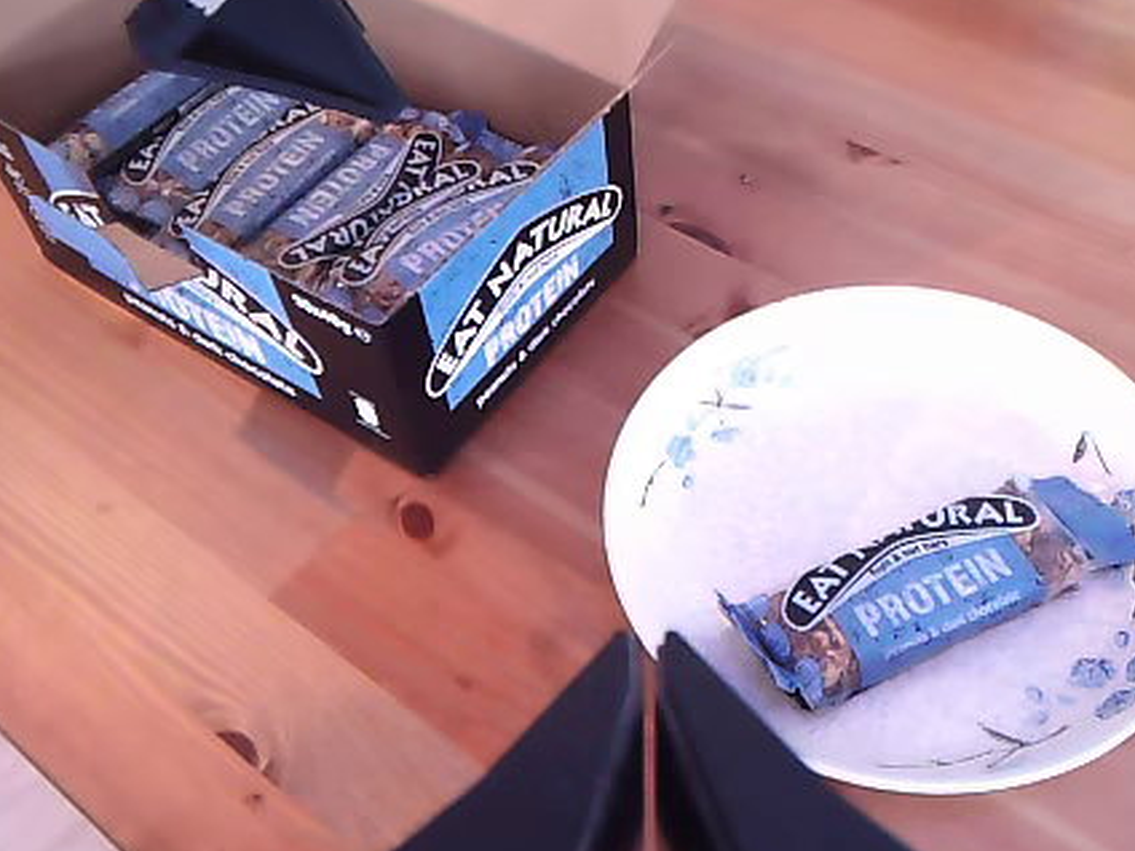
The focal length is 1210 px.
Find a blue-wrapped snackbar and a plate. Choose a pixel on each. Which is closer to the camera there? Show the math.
Blue-wrapped snackbar: pixel (981, 557), depth ≈ 38.9 cm
Plate: pixel (833, 416), depth ≈ 45.0 cm
Depths: 38.9 < 45.0
Closer: blue-wrapped snackbar
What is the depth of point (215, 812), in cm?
38.4
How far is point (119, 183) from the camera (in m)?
0.51
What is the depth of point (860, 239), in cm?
52.2
